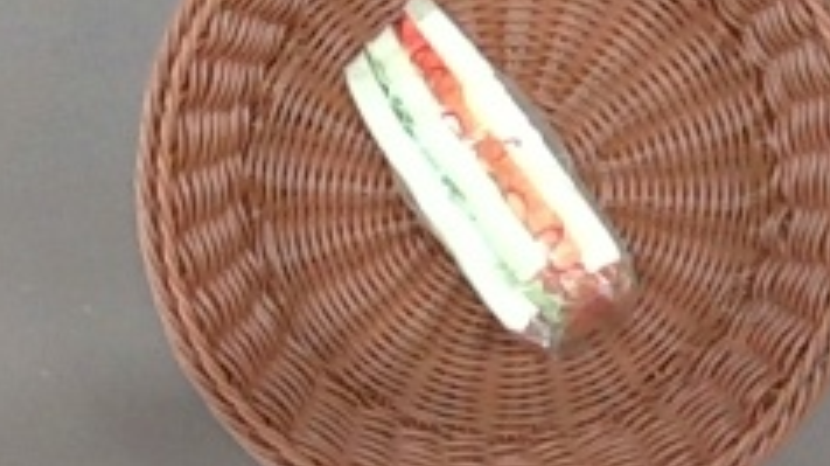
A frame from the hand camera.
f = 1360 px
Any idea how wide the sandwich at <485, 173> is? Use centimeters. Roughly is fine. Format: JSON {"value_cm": 5}
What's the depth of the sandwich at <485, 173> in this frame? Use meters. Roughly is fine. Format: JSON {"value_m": 0.49}
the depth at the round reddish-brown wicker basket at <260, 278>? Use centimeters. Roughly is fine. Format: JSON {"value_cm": 58}
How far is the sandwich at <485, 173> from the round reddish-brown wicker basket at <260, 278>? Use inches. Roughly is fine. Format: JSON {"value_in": 5}
